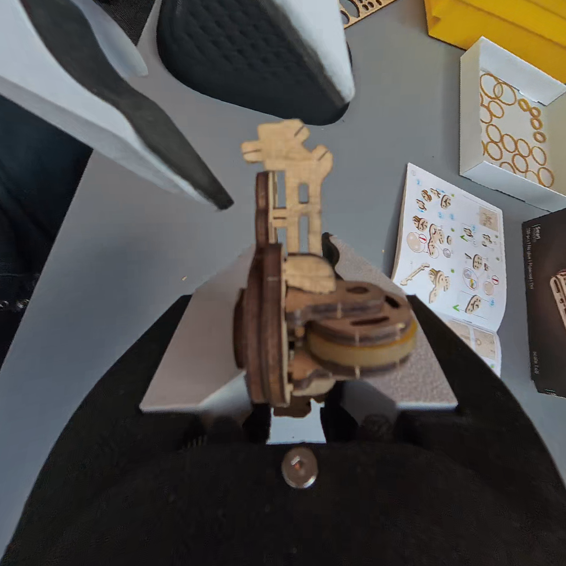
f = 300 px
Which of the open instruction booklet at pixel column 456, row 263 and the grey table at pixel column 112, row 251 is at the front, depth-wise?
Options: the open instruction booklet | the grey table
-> the grey table
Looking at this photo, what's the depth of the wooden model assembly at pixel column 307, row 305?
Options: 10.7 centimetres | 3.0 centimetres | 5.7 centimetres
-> 5.7 centimetres
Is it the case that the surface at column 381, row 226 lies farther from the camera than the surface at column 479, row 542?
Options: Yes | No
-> Yes
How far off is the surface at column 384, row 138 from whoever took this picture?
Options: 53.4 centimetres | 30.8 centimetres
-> 30.8 centimetres
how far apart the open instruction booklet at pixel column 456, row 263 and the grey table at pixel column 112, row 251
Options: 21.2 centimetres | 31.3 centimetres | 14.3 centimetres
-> 31.3 centimetres
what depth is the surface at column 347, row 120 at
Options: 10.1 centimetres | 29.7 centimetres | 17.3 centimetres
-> 29.7 centimetres
